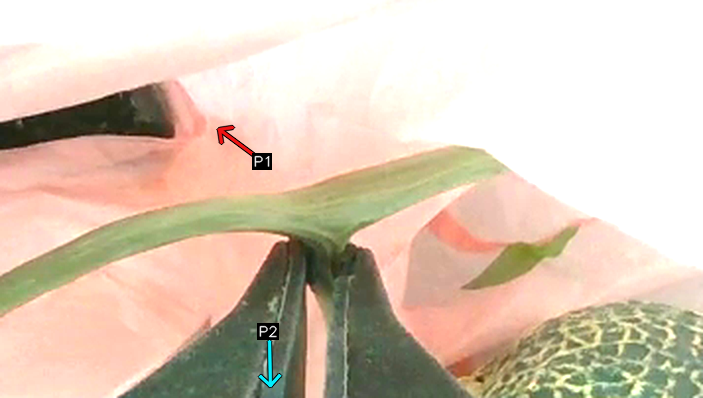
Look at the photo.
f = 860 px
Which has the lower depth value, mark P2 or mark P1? Mark P2
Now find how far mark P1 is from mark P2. Approximately 0.079 meters
